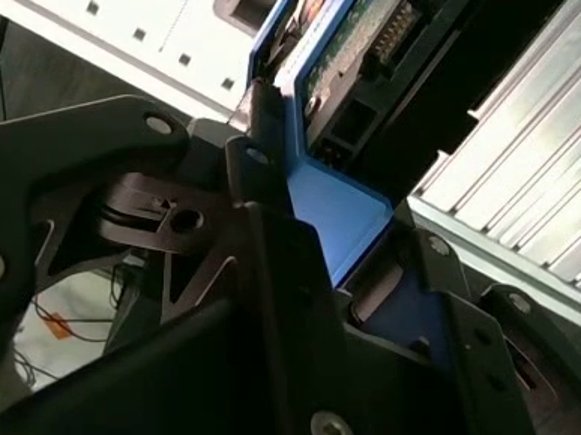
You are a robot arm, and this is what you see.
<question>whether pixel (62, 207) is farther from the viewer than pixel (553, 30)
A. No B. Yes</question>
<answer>A</answer>
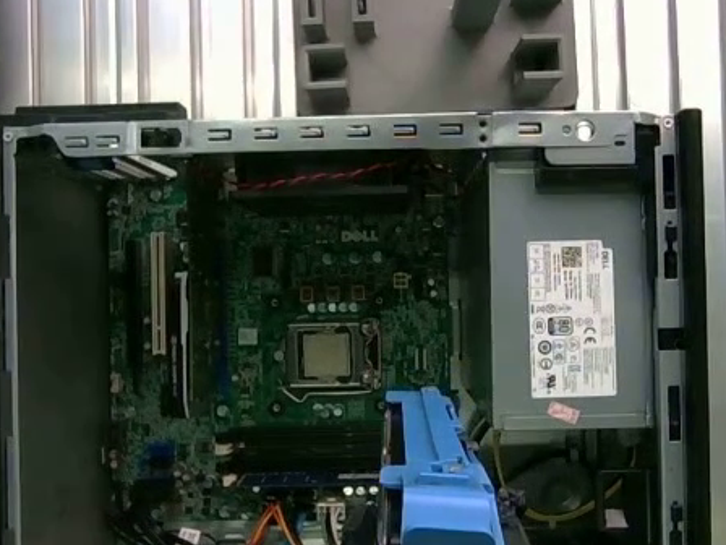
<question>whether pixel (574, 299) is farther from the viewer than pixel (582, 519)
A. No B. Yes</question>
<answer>A</answer>
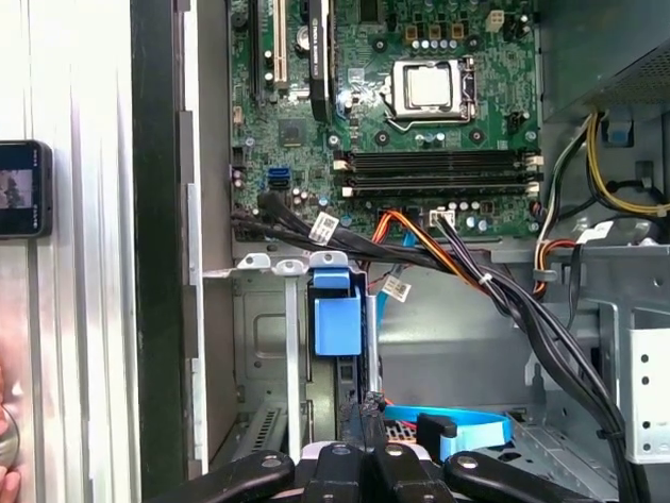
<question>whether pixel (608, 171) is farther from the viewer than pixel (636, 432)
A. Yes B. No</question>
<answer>A</answer>
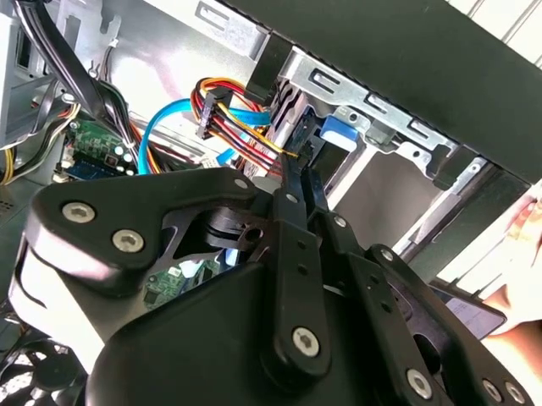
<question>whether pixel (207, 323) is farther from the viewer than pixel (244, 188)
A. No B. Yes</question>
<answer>A</answer>
